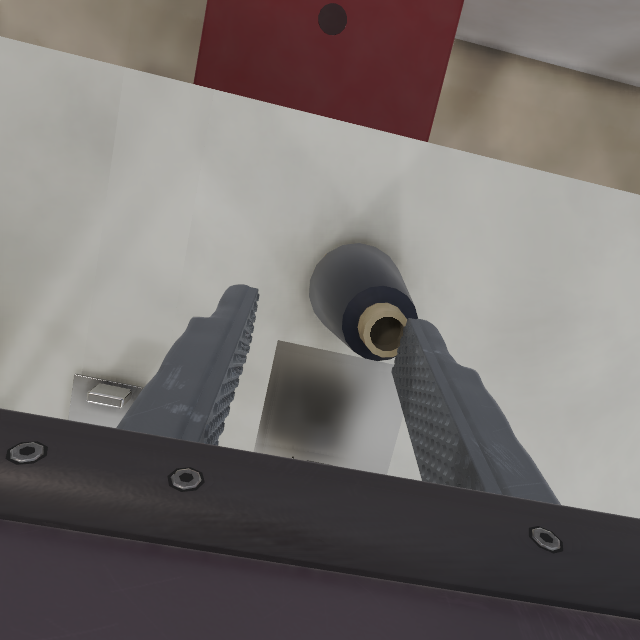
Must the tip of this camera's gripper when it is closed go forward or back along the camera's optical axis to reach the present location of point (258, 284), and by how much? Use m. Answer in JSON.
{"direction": "forward", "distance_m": 0.152}

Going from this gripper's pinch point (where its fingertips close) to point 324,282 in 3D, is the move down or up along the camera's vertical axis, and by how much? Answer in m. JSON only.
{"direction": "up", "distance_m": 0.026}

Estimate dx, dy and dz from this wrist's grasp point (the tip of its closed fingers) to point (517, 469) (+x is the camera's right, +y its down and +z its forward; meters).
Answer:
(0.038, 0.027, -0.082)

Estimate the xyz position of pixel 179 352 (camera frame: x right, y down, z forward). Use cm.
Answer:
(-3.4, 0.8, 12.1)

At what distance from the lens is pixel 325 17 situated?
0.542m

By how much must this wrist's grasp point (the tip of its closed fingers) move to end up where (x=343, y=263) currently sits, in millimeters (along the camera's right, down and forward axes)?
(10, -36, 94)

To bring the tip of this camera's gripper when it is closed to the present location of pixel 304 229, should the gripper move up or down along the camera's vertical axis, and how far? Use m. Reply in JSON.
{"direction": "up", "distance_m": 0.065}

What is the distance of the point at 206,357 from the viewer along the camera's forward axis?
0.120 m

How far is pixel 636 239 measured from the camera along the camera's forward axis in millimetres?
340

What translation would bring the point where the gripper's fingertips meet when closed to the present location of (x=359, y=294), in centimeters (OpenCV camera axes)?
(1.5, -1.6, 3.6)

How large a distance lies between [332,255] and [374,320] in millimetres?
114

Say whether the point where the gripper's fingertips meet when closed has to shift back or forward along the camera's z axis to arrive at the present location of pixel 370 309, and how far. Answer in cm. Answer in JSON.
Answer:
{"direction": "forward", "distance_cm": 2.8}

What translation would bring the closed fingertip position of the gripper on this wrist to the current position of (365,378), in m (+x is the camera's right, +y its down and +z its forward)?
(0.030, 0.037, 0.168)

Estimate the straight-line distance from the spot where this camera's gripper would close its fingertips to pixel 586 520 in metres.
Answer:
0.119

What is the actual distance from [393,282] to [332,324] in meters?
0.040

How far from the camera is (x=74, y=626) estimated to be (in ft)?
0.147

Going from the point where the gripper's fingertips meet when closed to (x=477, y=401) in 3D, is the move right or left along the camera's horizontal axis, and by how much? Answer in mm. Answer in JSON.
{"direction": "right", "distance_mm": 38}

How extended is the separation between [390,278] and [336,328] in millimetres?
36

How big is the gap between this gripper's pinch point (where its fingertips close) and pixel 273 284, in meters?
0.159

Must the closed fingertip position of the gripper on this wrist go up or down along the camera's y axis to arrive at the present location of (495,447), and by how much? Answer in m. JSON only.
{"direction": "down", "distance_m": 0.023}
